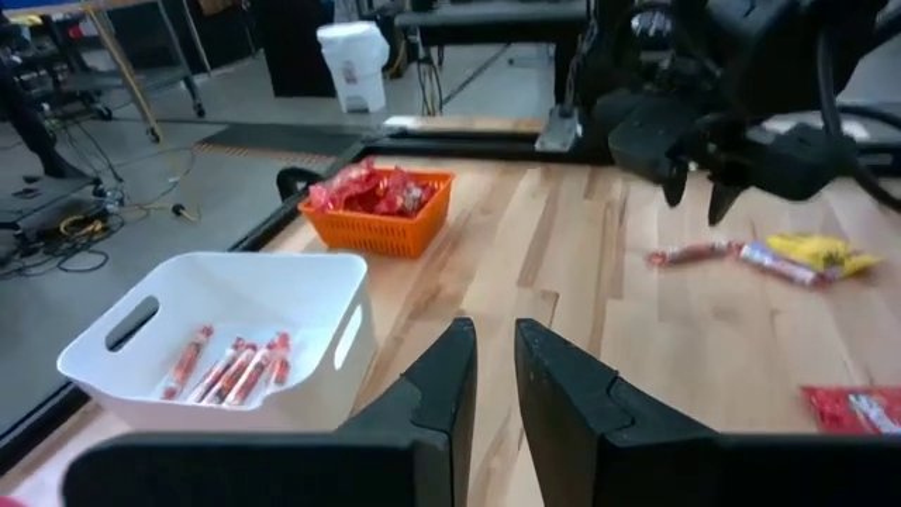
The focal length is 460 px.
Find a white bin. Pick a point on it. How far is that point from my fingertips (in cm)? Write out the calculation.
Where the fingertips would meet: at (496, 337), depth ≈ 11.0 cm
White bin: at (352, 41), depth ≈ 340.7 cm
Forward = object depth - fingertip depth = 340.7 - 11.0 = 329.7 cm
Right of the fingertips ≈ -77.4 cm
Down from the fingertips ≈ -164.1 cm
Straight-line distance = √(forward² + right² + down²) = √(329.7² + (-77.4)² + (-164.1)²) = 376.3 cm
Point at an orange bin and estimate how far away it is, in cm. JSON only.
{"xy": [396, 237], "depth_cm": 48.8}
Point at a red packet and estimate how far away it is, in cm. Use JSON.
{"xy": [855, 410], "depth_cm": 29.7}
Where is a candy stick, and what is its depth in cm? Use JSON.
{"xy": [186, 365], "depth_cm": 39.1}
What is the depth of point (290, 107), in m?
4.099
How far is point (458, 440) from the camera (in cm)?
6.5
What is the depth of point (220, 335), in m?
0.423
